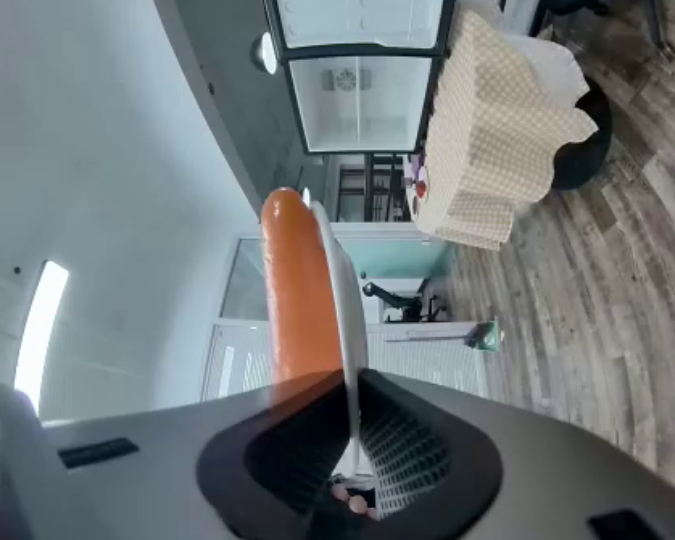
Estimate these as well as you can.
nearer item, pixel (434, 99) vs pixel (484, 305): Pixel (434, 99)
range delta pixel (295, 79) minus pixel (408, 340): -1180 mm
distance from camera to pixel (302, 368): 112 mm
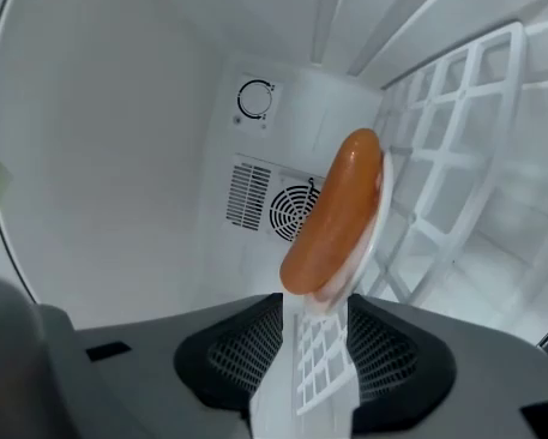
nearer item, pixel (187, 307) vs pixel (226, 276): Pixel (187, 307)
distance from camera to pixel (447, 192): 154 mm
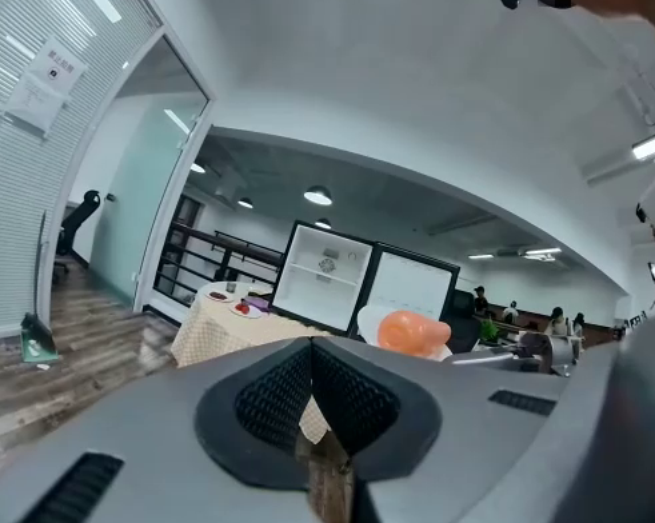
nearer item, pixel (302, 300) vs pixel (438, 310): Pixel (438, 310)
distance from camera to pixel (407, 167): 1663 mm
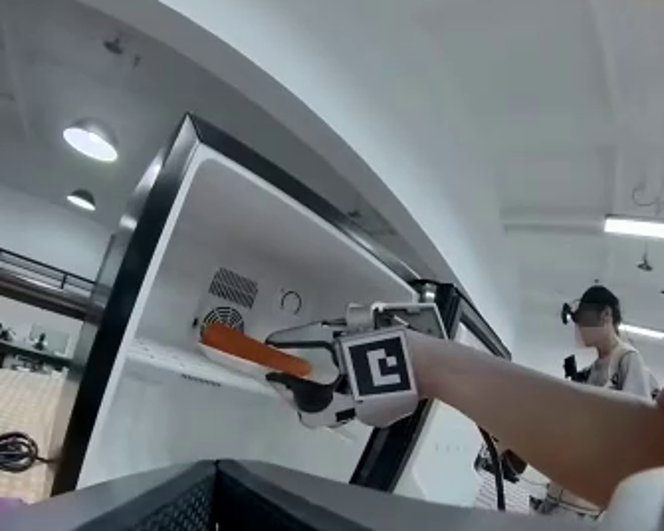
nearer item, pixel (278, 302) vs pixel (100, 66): Pixel (278, 302)
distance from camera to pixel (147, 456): 332 mm
